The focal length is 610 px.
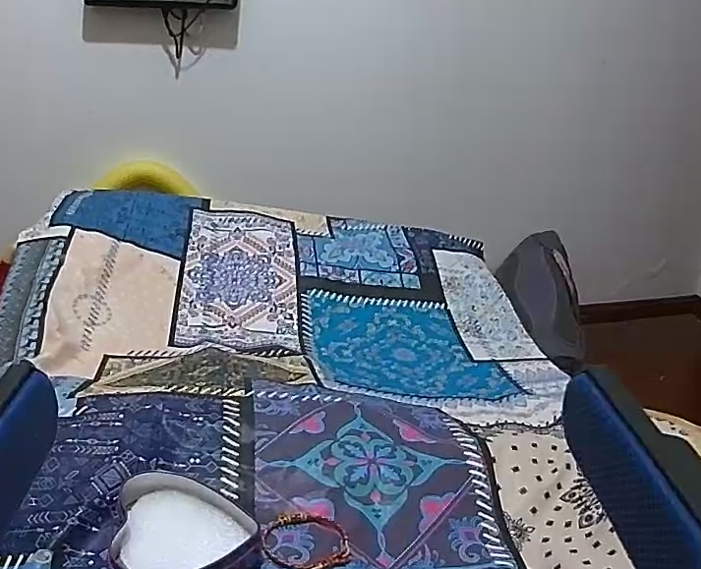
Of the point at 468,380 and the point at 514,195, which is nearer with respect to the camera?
the point at 468,380

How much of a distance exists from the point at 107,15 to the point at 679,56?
1.843 meters

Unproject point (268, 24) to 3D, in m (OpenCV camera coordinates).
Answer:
(-0.210, -0.677, 1.464)

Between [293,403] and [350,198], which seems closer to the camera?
[293,403]

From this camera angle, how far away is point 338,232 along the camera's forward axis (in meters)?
1.020

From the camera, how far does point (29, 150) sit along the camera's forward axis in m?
1.446

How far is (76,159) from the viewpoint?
149.0 cm

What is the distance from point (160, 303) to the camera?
78.4cm

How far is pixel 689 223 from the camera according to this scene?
2.065 metres

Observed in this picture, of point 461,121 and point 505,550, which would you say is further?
point 461,121

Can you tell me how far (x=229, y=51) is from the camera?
1.472 metres

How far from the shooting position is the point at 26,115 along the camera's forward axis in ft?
4.615

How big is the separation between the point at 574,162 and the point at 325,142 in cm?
82.3

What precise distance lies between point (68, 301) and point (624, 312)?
2.017m

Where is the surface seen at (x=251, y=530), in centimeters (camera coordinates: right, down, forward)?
(-6.3, 16.5, 37.5)

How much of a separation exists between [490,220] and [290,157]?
25.93 inches

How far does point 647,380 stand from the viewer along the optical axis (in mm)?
1803

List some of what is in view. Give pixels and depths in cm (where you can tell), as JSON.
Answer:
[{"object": "heart-shaped tin", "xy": [185, 540], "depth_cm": 36.1}, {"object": "red beaded bracelet", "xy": [303, 542]}, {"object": "patchwork bedspread", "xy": [377, 354], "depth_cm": 79.2}]
